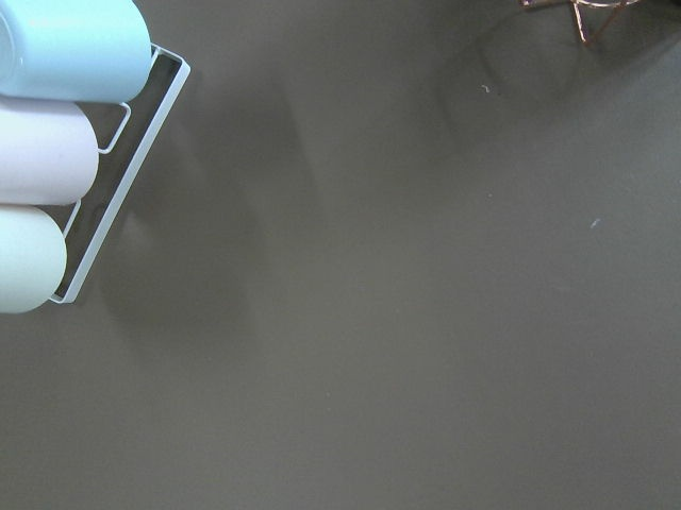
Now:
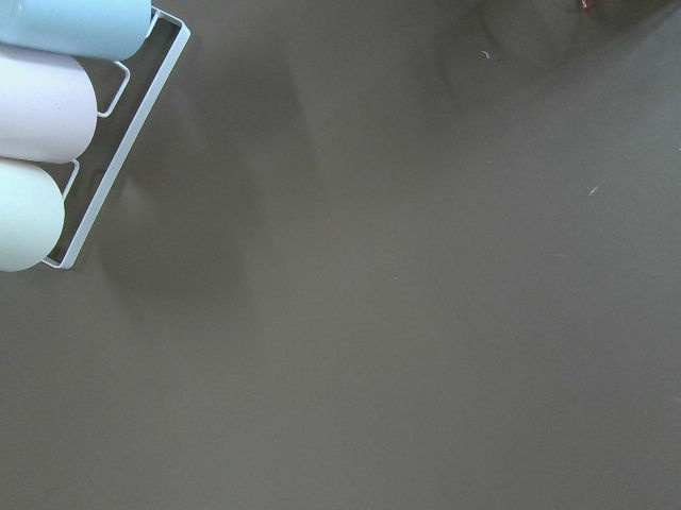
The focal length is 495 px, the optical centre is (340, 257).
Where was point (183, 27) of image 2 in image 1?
[183, 63]
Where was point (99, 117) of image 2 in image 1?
[100, 154]
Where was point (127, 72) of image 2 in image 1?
[127, 109]
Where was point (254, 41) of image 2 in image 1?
[255, 76]
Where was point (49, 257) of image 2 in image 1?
[54, 295]
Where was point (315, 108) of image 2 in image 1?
[316, 143]
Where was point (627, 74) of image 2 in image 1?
[627, 108]
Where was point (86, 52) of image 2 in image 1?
[88, 98]
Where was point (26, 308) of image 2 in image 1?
[27, 344]
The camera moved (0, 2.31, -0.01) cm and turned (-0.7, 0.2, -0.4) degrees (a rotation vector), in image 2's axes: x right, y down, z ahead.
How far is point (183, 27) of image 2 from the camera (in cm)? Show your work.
Same point in image 1: (183, 63)
Lens distortion: small
Corrected for the turn = (183, 63) rotated by (0.7, -0.2, 0.4) degrees = (182, 55)
Disparity in y = 55 − 27 = 28 px
Pixels from centre = 55 − 257 = -202 px
Depth = (focal length × move down − pixels from centre × move ahead) ÷ disparity = (495 × 2.31 − (-202) × (-0.01)) ÷ 28 = (1143.45 − 2.02) ÷ 28 = 1141.43 ÷ 28 = 40.8 cm
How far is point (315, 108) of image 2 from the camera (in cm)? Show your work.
Same point in image 1: (316, 143)
Lens distortion: small
Corrected for the turn = (316, 143) rotated by (0.7, -0.2, 0.4) degrees = (315, 136)
Disparity in y = 136 − 108 = 28 px
Pixels from centre = 136 − 257 = -121 px
Depth = (focal length × move down − pixels from centre × move ahead) ÷ disparity = (495 × 2.31 − (-121) × (-0.01)) ÷ 28 = (1143.45 − 1.21) ÷ 28 = 1142.24 ÷ 28 = 40.8 cm
